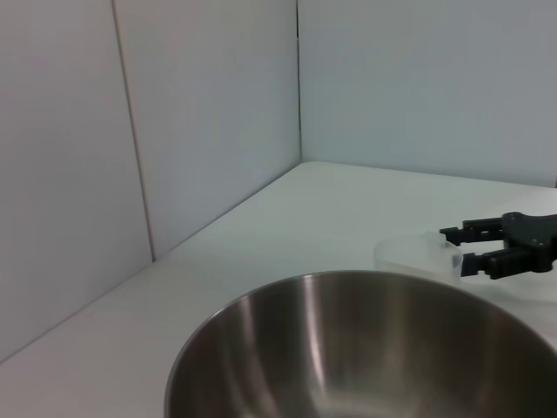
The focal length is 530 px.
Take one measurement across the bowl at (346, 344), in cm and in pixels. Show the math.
True size ≈ 21.2 cm
Opposite edges: (185, 344), (547, 344)
Size in pixels = 547 − 185 = 362 px
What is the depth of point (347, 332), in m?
0.40
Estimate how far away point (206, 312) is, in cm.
51.7
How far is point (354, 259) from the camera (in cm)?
59.5
